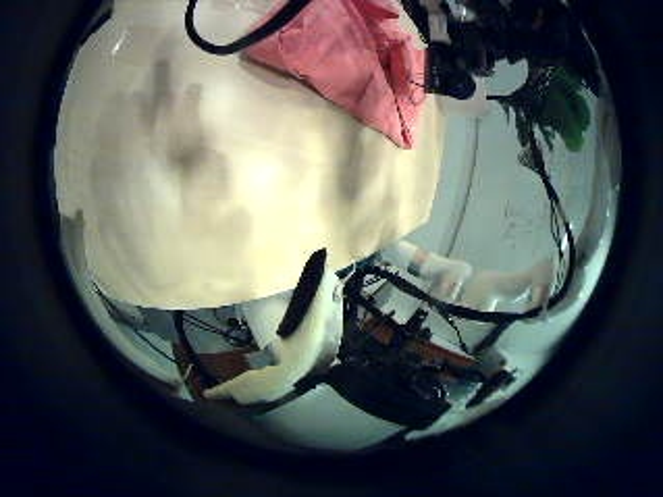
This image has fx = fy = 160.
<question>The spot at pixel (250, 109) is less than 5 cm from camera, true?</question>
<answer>No</answer>
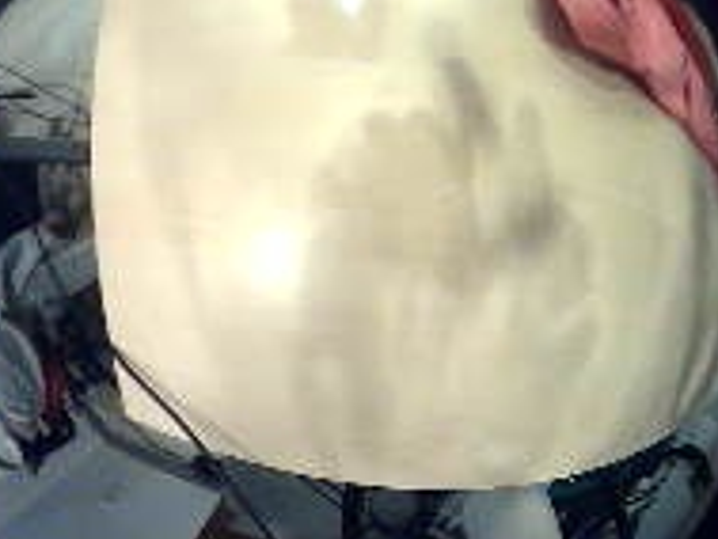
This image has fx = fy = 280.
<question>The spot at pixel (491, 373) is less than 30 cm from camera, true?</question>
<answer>Yes</answer>
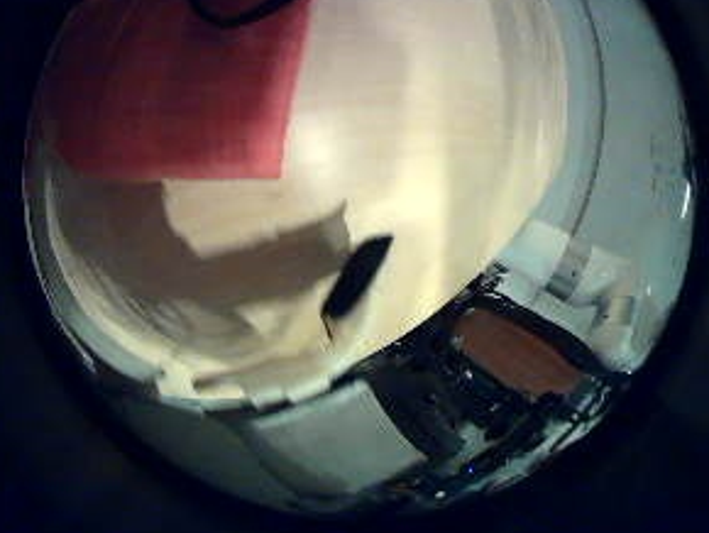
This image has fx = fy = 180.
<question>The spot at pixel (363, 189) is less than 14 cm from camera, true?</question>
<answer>Yes</answer>
